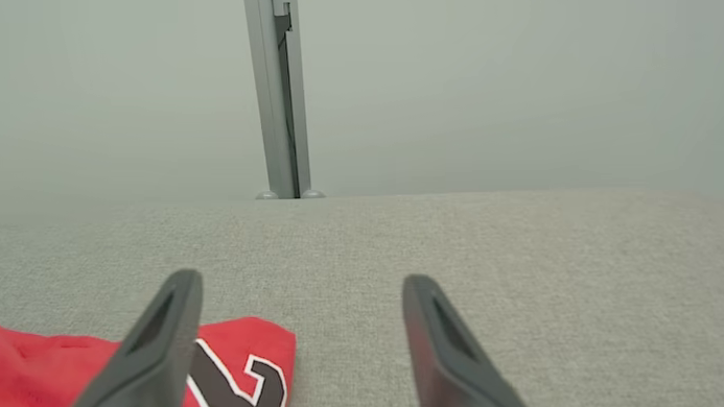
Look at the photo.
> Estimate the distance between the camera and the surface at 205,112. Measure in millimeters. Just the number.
713
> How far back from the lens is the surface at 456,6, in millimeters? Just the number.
652
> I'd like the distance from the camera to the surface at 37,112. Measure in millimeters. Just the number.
712
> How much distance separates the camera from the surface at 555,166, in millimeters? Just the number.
738
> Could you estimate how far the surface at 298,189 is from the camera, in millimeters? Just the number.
781
